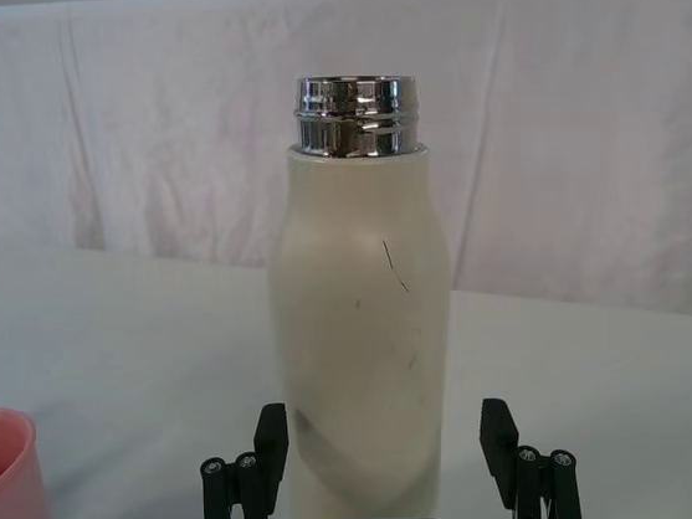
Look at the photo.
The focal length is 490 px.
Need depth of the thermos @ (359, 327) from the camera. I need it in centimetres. 15.8
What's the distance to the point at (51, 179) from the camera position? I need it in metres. 0.728
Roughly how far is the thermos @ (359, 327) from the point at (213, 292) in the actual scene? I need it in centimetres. 41.0
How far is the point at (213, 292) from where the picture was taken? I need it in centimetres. 53.9
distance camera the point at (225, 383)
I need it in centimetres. 38.4
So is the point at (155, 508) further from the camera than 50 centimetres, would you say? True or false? False.
